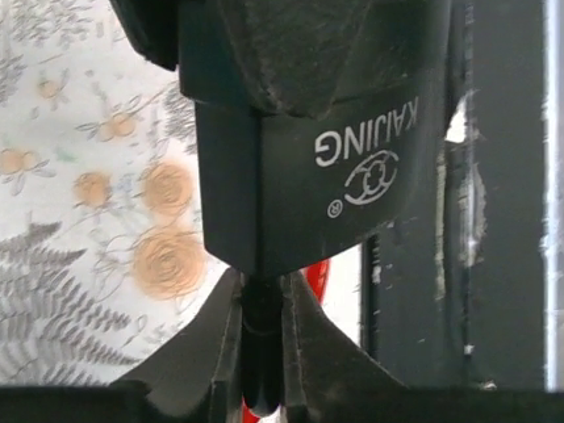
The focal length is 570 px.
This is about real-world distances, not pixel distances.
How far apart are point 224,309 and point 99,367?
0.722 feet

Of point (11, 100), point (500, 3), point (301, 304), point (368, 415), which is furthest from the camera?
point (500, 3)

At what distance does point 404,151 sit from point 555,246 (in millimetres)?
311

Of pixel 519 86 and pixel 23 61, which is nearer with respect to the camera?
pixel 23 61

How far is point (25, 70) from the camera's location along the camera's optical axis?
0.293 meters

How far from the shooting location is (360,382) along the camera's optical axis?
3.10 inches

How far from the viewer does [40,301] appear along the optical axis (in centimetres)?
29.5

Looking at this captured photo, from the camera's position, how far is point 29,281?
0.294 m

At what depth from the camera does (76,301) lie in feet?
0.984

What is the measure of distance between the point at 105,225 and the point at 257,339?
20.9 cm

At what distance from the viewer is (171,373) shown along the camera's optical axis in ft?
0.263

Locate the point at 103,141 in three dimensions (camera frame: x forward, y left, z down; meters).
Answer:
(0.303, 0.097, -0.038)

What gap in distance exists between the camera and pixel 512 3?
1.192ft

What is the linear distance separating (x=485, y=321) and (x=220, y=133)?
1.023ft

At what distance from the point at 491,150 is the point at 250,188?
11.94 inches

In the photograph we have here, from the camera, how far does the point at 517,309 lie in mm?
365

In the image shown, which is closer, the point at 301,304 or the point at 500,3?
the point at 301,304

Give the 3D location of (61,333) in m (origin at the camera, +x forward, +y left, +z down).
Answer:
(0.298, 0.118, 0.065)

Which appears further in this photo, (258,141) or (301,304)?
(301,304)

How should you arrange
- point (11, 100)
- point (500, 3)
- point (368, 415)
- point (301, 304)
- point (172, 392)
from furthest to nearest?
point (500, 3) > point (11, 100) > point (301, 304) > point (172, 392) > point (368, 415)

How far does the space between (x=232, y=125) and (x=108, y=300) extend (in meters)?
0.240

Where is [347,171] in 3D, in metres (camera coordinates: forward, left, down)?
(0.099, -0.011, -0.007)

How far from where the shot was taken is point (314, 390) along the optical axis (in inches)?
2.87
